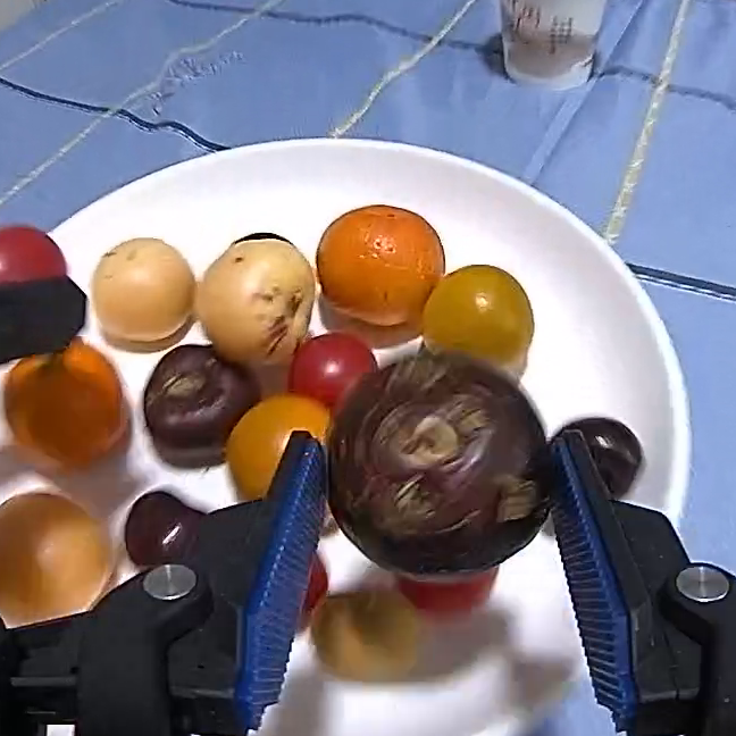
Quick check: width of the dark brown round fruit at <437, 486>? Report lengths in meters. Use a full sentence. The width across the dark brown round fruit at <437, 486> works out to 0.034 meters.
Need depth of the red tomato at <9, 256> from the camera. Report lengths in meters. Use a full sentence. As far as I can tell, the red tomato at <9, 256> is 0.146 meters from the camera.
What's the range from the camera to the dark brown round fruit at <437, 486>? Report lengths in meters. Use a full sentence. The camera sees the dark brown round fruit at <437, 486> at a depth of 0.105 meters.
